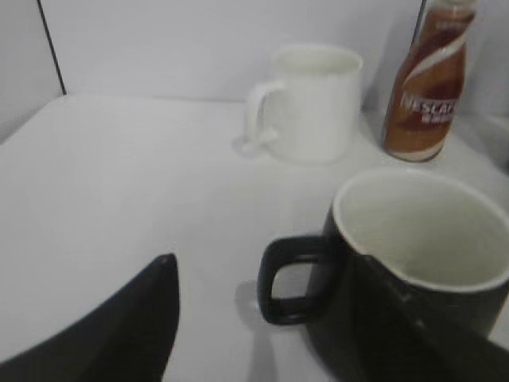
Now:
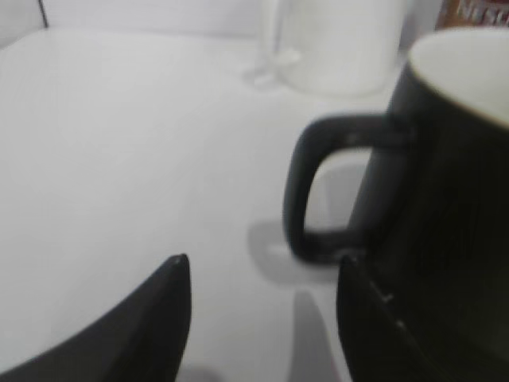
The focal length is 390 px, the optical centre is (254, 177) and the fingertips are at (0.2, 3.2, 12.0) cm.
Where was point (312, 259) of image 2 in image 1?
[276, 321]
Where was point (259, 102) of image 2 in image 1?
[246, 169]
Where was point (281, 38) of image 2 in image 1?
[264, 118]
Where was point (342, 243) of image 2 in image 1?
[297, 310]
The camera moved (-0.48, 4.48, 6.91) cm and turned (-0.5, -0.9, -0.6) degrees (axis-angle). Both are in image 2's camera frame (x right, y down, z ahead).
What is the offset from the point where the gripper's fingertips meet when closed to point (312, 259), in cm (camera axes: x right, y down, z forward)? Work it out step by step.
In image 1: (276, 321)
Lens distortion: small
Without the rotation = (276, 321) rotated by (0.5, 0.9, 0.6) degrees = (281, 318)
Shift in y = 318 - 259 = 59 px
Pixels from centre = 318 - 177 = 141 px
Depth = (focal length * move down - pixels from centre * move ahead) / shift = (390 * 4.48 - 141 * 6.91) / 59 = (1747.2 - 974.31) / 59 = 772.89 / 59 = 13.1 cm
Right of the camera = (x - centre x) * depth / focal length = (312 - 254) * 13.1 / 390 = 1.9 cm
Down from the camera = (y - centre y) * depth / focal length = (259 - 177) * 13.1 / 390 = 2.8 cm
Offset = (right, down, depth) - fingertips = (1.9, 2.8, 13.1) - (0.2, 3.2, 12.0) = (1.7, -0.4, 1.1) cm
Between the fingers? maybe
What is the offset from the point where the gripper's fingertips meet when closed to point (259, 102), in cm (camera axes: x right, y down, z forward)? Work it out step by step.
In image 1: (246, 169)
Lens distortion: small
Without the rotation = (246, 169) rotated by (0.5, 0.9, 0.6) degrees = (252, 166)
Shift in y = 166 - 102 = 64 px
Pixels from centre = 166 - 177 = -11 px
Depth = (focal length * move down - pixels from centre * move ahead) / shift = (390 * 4.48 - (-11) * 6.91) / 64 = (1747.2 - (-76.01)) / 64 = 1823.21 / 64 = 28.5 cm
Right of the camera = (x - centre x) * depth / focal length = (259 - 254) * 28.5 / 390 = 0.4 cm
Down from the camera = (y - centre y) * depth / focal length = (102 - 177) * 28.5 / 390 = -5.5 cm
Offset = (right, down, depth) - fingertips = (0.4, -5.5, 28.5) - (0.2, 3.2, 12.0) = (0.2, -8.7, 16.5) cm
Between the fingers? no
